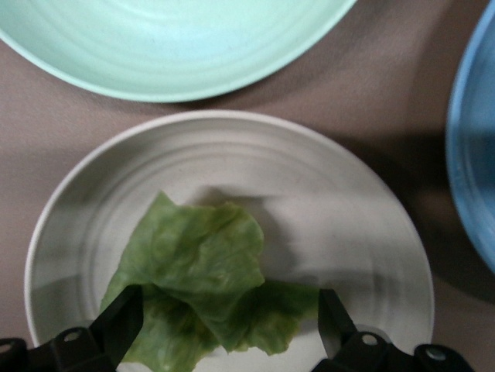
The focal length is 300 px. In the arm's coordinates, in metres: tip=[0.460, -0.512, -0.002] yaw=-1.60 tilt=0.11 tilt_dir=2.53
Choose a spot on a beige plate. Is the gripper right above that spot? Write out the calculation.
Beige plate: at (339, 201)
Spot straight below the gripper: (231, 302)
Error right in the picture ≈ 0.054 m
Error up in the picture ≈ 0.059 m
Picture right, in the arm's axes = (cos(yaw), sin(yaw)) = (cos(-1.60), sin(-1.60)) = (-0.029, -1.000)
Picture up, in the arm's axes = (-sin(yaw), cos(yaw)) = (1.000, -0.029)
Move = error right × picture right + error up × picture up = 0.054 × (-0.029, -1.000) + 0.059 × (1.000, -0.029) = (0.057, -0.056) m
Target = tip + move = (0.460, -0.512) + (0.057, -0.056) = (0.517, -0.568) m
Length of the move = √(0.057² + (-0.056)²) = 0.080 m
Lined up (within 0.02 m)? 0.080 ≥ 0.02, so no
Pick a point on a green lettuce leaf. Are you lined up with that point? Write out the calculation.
Green lettuce leaf: at (206, 287)
Spot straight below the gripper: (231, 302)
Error right in the picture ≈ -0.007 m
Error up in the picture ≈ 0.025 m
Picture right, in the arm's axes = (cos(yaw), sin(yaw)) = (cos(-1.60), sin(-1.60)) = (-0.029, -1.000)
Picture up, in the arm's axes = (-sin(yaw), cos(yaw)) = (1.000, -0.029)
Move = error right × picture right + error up × picture up = -0.007 × (-0.029, -1.000) + 0.025 × (1.000, -0.029) = (0.025, 0.006) m
Target = tip + move = (0.460, -0.512) + (0.025, 0.006) = (0.485, -0.506) m
Length of the move = √(0.025² + 0.006²) = 0.026 m
Lined up (within 0.02 m)? 0.026 ≥ 0.02, so no
